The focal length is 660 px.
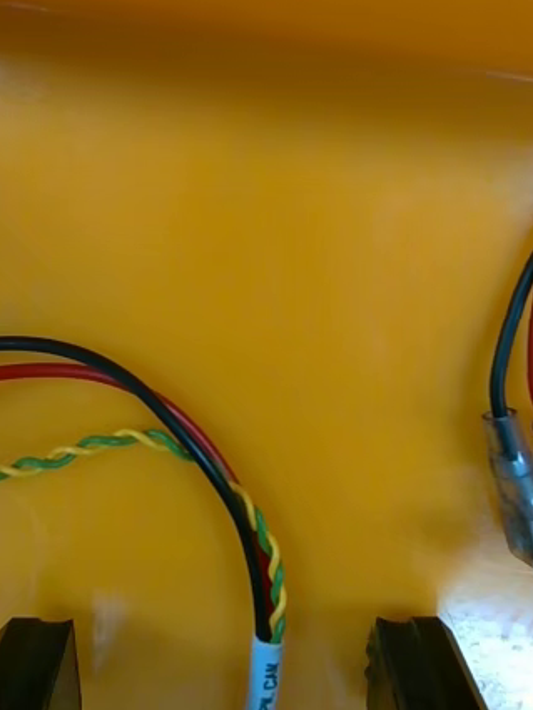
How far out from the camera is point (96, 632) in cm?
10.5

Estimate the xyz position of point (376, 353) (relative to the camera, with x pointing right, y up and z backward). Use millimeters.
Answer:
(15, 0, -93)

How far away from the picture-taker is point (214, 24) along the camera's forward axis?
0.260 feet

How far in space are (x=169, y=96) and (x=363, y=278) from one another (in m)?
0.035

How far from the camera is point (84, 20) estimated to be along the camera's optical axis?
8.0cm

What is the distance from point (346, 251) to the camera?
3.49 inches

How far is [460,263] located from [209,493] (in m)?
0.048

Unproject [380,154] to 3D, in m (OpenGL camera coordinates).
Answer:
(0.015, 0.026, -0.085)

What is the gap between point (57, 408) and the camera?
0.309ft

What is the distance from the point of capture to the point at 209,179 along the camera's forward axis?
86mm

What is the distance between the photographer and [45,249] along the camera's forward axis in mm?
88

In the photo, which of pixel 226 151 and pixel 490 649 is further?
pixel 490 649

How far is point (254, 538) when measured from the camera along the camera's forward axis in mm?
98

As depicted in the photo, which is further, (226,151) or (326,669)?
(326,669)

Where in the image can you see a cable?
(89, 375)

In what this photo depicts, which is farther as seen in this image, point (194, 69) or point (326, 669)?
point (326, 669)

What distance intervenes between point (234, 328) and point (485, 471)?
0.042 meters

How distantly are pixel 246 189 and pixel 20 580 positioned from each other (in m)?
0.069
